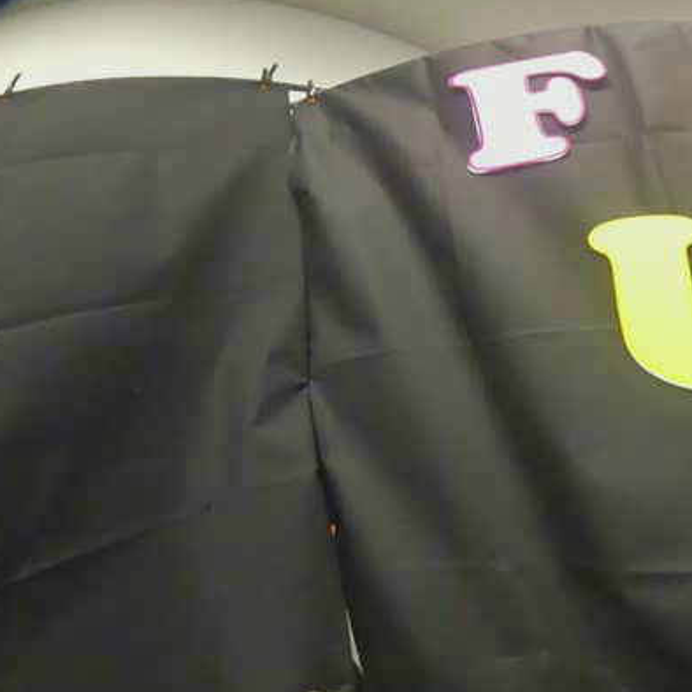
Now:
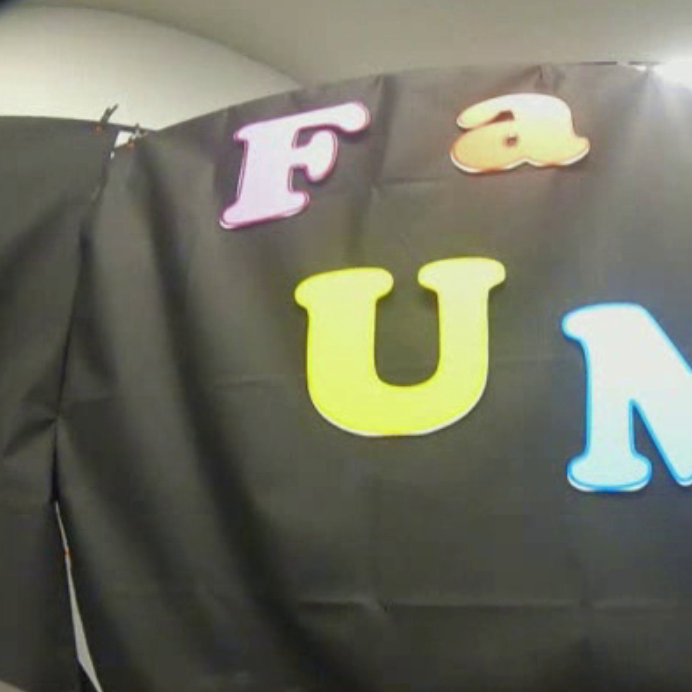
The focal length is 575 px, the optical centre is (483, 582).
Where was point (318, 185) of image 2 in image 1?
[575, 130]
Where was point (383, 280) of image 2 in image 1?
[689, 227]
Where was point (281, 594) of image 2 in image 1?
[609, 564]
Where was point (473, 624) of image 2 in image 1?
out of view
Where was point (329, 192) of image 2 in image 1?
[590, 138]
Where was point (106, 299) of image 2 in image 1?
[345, 250]
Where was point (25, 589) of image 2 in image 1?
[291, 572]
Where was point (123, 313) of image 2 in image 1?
[373, 264]
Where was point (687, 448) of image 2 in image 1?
out of view
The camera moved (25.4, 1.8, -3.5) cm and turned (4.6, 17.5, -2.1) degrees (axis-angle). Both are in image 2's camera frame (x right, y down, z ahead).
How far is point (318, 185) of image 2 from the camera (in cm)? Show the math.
Same point in image 1: (575, 130)
Lens distortion: too large to triangulate
Depth ≈ 73.0 cm
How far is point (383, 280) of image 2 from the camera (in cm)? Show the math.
Same point in image 1: (689, 227)
Lens distortion: too large to triangulate
Depth ≈ 77.1 cm
